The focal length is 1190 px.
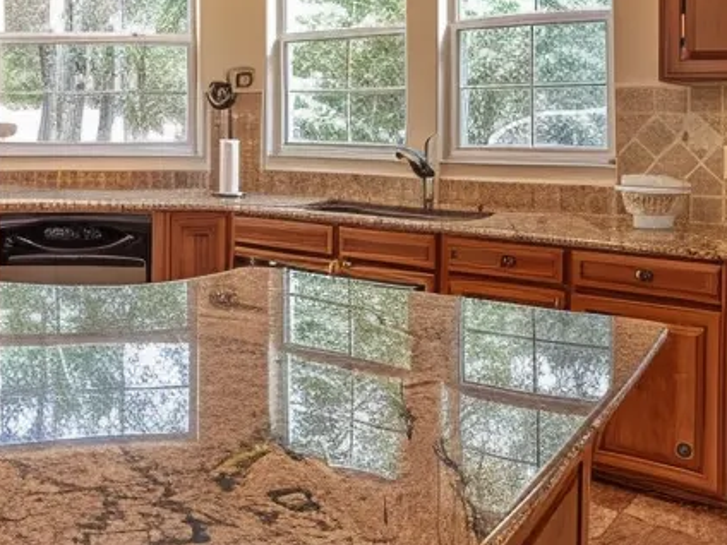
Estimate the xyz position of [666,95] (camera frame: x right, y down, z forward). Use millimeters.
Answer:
(914, -602, 4567)

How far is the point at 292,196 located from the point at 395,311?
3.14m

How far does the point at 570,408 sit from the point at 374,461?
1.34ft

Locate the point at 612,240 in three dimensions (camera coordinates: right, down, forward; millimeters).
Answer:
(639, -98, 3894)

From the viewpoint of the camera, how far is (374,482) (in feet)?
3.97

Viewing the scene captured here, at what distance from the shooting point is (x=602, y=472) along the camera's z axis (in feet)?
13.4

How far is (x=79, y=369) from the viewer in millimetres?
1586

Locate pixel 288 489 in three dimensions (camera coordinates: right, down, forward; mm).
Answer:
(-76, 200, 1156)

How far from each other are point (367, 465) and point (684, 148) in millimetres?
3465

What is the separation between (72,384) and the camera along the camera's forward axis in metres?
1.49

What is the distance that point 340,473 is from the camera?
1.23 m

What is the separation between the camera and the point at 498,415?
1538 millimetres

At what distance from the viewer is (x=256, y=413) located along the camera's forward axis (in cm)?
143

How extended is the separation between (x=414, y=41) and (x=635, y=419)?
5.84 ft

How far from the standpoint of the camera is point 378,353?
185cm

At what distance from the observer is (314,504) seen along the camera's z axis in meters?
1.12

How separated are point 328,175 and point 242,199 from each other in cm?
41
